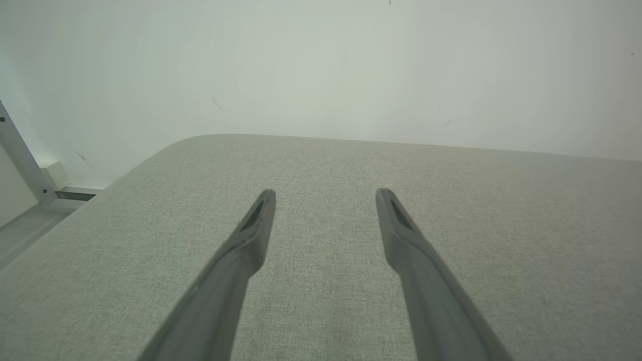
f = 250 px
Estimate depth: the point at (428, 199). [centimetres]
30.5 cm
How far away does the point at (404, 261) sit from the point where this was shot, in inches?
3.0 in
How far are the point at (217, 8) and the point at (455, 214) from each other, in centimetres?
62.8 cm
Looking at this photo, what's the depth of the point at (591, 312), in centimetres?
18.4 cm
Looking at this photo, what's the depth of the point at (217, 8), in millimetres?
552 mm
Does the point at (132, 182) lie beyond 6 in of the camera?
yes
